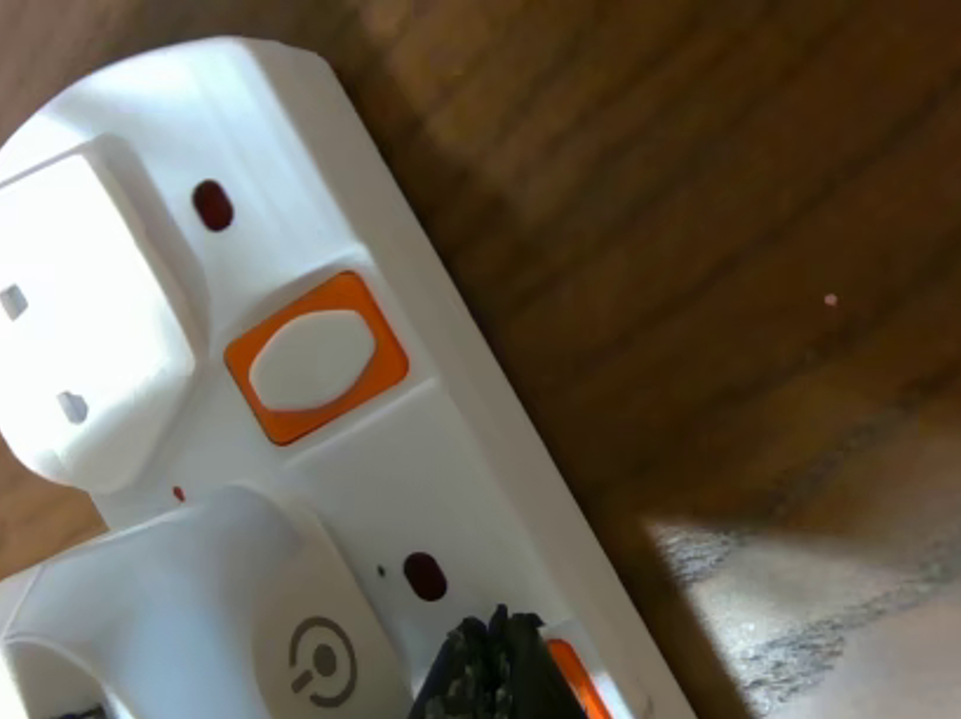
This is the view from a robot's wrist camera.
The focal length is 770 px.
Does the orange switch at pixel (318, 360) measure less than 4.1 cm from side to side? Yep.
